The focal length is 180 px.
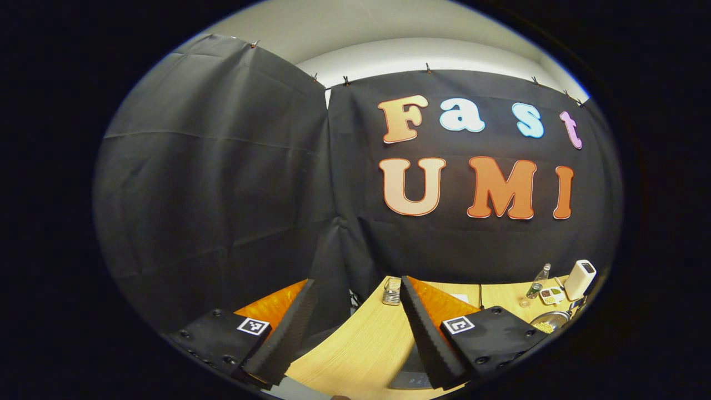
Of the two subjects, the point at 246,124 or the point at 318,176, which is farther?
the point at 318,176

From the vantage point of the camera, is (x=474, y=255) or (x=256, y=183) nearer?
(x=256, y=183)

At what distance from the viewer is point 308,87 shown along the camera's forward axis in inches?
28.54

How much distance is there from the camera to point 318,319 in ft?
2.382

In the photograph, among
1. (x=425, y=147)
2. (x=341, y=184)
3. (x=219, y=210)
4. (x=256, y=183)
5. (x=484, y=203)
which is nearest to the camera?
(x=219, y=210)

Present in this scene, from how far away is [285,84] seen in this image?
0.593 m

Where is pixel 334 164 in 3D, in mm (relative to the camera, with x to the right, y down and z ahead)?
(-118, -235, 911)

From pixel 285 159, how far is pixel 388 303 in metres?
0.740

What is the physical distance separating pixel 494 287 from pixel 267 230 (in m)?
1.004

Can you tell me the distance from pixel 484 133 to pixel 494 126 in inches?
2.77

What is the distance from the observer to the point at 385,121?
0.819 m

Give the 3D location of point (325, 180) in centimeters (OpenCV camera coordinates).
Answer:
(-15.2, -13.0, 86.1)

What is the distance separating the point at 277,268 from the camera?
59.4 centimetres

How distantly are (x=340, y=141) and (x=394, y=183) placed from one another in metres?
0.391

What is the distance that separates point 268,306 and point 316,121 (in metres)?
0.910

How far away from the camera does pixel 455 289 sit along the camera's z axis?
2.004 ft

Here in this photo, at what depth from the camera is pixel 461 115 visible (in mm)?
633

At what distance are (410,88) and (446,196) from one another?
0.669 m

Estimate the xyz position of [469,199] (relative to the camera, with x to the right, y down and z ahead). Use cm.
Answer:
(49.5, -1.9, 66.9)

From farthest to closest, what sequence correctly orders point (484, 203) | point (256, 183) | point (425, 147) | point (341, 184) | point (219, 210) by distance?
point (341, 184), point (425, 147), point (484, 203), point (256, 183), point (219, 210)

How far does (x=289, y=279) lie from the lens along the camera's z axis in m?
0.640

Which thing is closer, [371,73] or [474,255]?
[474,255]

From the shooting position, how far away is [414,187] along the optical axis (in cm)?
79.1
